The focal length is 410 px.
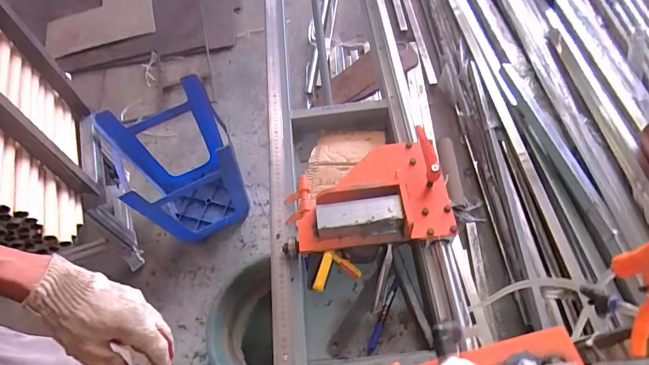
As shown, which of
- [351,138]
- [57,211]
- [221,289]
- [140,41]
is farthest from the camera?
[140,41]

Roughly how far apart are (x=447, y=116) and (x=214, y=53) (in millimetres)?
1050

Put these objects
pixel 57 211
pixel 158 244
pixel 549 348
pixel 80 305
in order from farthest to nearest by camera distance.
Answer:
pixel 158 244 → pixel 57 211 → pixel 80 305 → pixel 549 348

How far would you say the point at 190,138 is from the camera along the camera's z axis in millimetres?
1559

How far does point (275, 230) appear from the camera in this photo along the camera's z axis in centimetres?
72.1

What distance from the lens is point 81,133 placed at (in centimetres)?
118.3

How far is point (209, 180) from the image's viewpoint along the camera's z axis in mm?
1403

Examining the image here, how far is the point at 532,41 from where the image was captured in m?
1.557

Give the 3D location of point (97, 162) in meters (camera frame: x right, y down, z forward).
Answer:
(-0.677, -0.060, 1.212)

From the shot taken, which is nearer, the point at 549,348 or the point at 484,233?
the point at 549,348

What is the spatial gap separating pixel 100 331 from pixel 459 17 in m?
1.977

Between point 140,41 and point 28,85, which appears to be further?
point 140,41

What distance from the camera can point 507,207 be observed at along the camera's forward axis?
1.352 meters

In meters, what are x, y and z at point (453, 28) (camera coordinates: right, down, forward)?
(0.521, -0.621, 1.641)

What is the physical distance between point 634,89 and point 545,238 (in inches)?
23.30

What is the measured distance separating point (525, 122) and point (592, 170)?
28.7cm

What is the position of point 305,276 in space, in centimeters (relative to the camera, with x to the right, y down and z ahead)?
(-3.2, 16.0, 69.4)

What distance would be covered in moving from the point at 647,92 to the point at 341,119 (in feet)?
3.751

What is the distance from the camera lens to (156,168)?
1370 millimetres

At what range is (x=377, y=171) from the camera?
0.688 metres

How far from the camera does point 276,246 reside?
0.691m

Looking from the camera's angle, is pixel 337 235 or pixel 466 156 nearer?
pixel 337 235

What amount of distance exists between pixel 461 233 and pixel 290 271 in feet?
2.662
